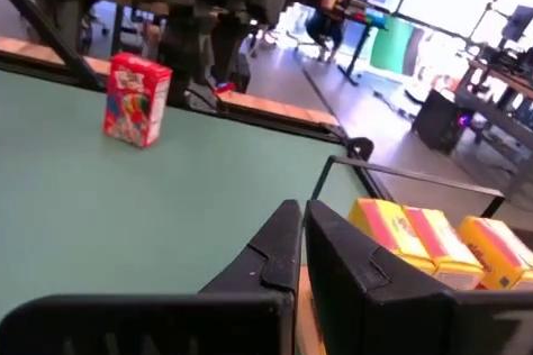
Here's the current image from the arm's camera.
> Going by the picture, should the yellow cereal box at (460, 271) be shifted left or right to make it more off-centre?
Right
> To reach the yellow cereal box at (460, 271) from the image centre, should the gripper move towards or away from the image's right edge?
Towards
> Suppose the red cereal box at (137, 82) gets nudged to the left in the picture; would it end up more centred?
No
> A person stands in front of the camera, facing it. Which of their hands, right or left, is nearer to the red cereal box at (137, 82)?
Right
